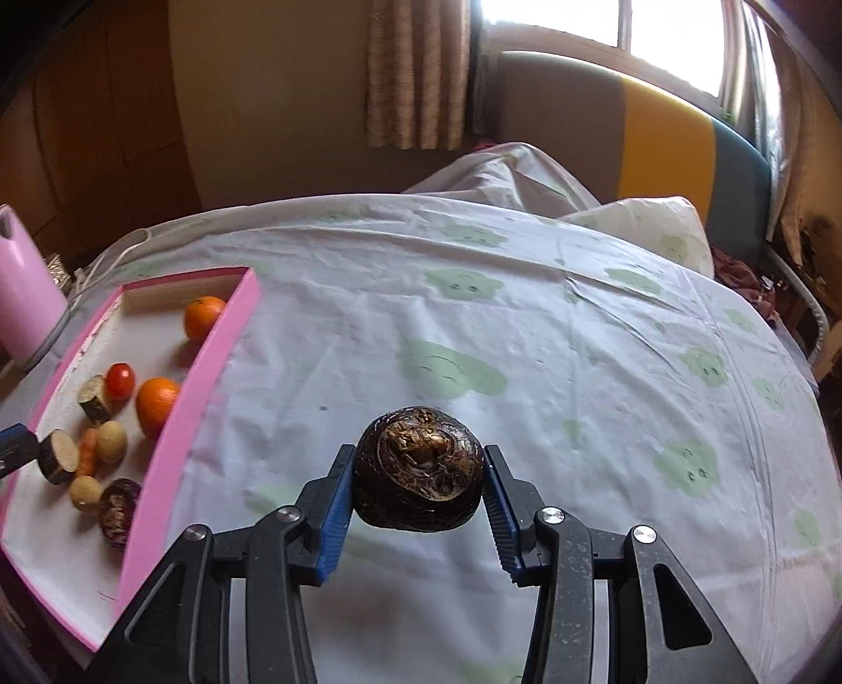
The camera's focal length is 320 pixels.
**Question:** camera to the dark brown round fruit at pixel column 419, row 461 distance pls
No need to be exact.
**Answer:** 10 cm.

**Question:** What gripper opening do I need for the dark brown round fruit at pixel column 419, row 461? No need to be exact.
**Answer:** 4 cm.

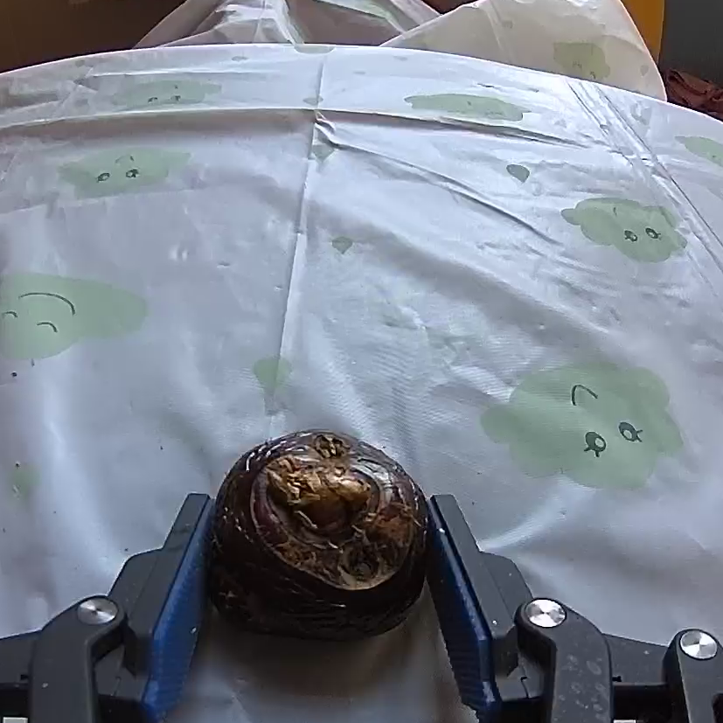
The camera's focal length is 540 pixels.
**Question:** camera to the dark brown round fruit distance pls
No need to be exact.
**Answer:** 10 cm.

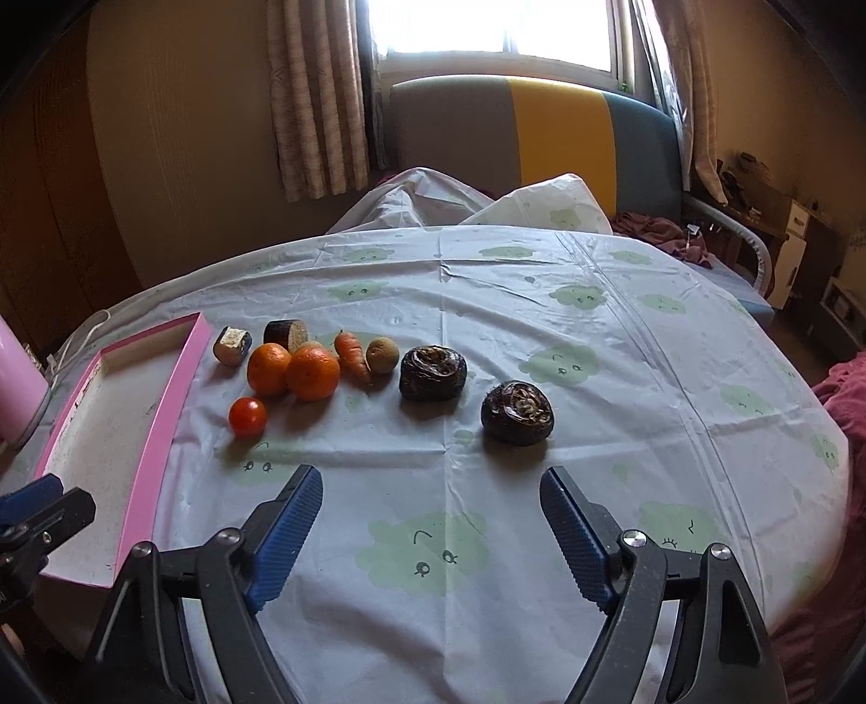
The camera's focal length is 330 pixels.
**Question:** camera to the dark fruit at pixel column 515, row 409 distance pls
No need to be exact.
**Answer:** 19 cm.

